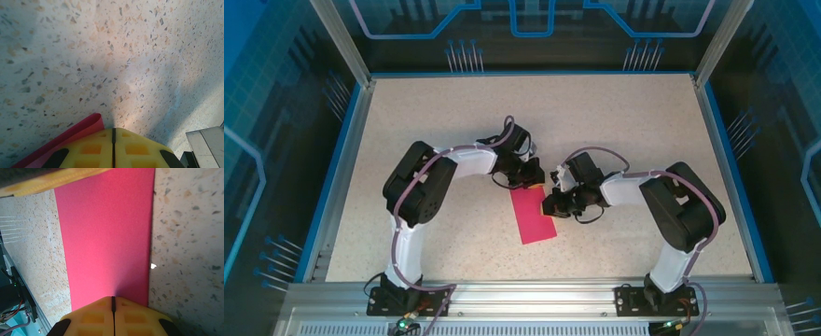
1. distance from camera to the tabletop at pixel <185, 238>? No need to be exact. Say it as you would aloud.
five centimetres
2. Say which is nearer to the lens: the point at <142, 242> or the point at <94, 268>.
the point at <142, 242>
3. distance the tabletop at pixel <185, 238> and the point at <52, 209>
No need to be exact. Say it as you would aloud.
twelve centimetres
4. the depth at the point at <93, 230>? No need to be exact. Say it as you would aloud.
nine centimetres
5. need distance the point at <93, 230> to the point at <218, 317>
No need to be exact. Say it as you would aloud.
eight centimetres
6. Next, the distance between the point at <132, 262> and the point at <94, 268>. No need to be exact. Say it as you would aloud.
four centimetres
